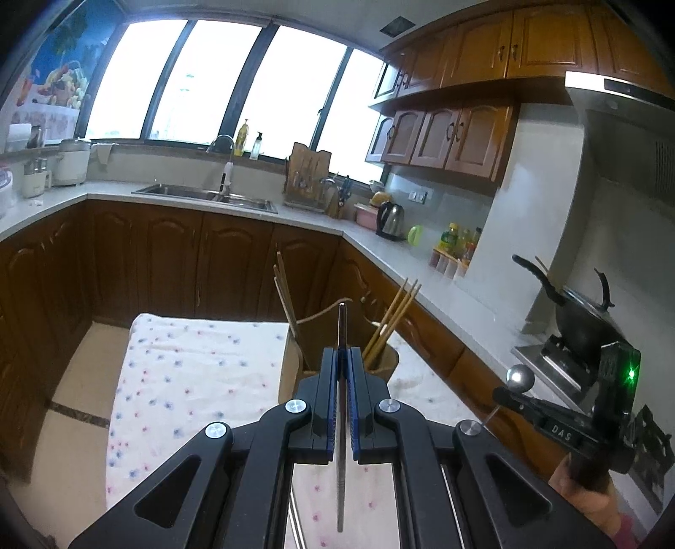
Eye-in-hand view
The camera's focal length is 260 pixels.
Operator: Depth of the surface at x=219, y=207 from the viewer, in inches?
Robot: 42.6 inches.
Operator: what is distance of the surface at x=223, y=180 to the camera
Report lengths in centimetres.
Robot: 138.7 centimetres.
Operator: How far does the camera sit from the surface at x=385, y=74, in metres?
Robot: 1.428 metres.
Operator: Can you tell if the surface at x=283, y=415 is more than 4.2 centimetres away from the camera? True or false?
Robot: True.
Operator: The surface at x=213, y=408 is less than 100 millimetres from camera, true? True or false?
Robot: False.
